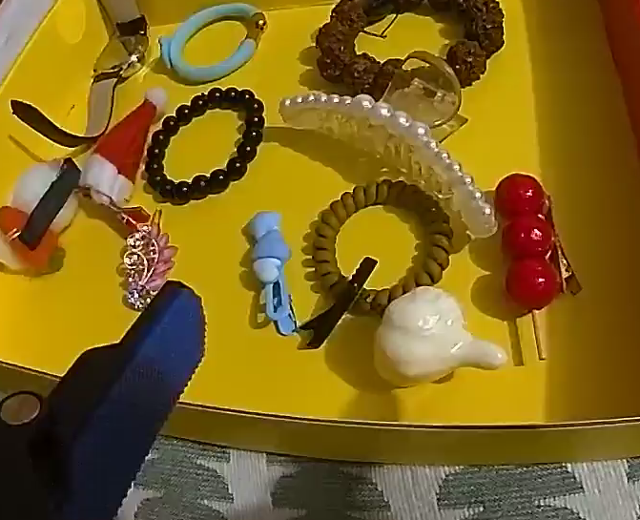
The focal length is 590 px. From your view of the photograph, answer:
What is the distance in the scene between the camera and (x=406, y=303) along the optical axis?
7.24 inches

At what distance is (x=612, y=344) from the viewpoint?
0.189 m

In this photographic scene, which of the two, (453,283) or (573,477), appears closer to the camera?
(573,477)

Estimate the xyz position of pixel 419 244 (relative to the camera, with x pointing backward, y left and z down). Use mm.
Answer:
(-228, -38, -6)

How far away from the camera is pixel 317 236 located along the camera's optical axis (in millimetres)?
241

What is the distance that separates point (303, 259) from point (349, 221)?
0.080 ft

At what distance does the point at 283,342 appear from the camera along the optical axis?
0.226 metres

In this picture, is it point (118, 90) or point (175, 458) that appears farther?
point (118, 90)

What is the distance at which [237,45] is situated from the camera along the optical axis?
0.327 m

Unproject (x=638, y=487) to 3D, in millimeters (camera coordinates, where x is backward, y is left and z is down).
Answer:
(-169, -100, 83)

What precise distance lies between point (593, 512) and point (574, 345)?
6.1 cm

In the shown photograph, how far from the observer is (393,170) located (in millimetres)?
248

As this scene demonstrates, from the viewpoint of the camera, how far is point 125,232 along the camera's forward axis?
0.278m

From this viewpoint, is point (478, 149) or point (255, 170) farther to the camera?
point (255, 170)

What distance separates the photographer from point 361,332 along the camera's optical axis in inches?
8.59

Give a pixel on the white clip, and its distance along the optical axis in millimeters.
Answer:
(432, 335), 178 millimeters

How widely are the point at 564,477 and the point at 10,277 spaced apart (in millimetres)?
273

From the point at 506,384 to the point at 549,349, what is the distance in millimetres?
20
